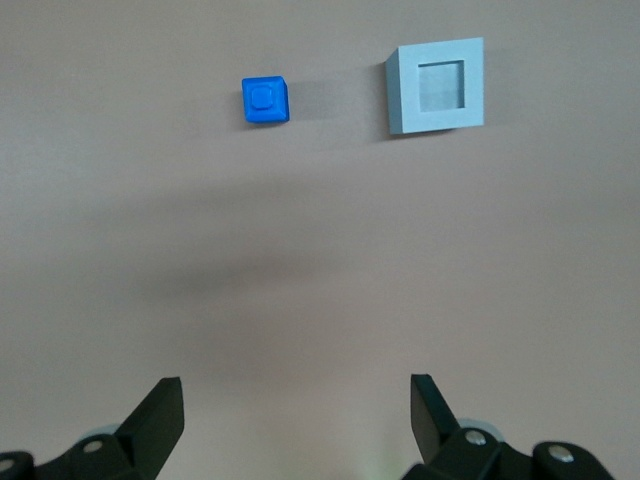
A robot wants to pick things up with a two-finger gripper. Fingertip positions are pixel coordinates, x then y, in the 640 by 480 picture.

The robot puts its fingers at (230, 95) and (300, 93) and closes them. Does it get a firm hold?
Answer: Yes

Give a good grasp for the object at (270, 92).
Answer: [[237, 102], [295, 100]]

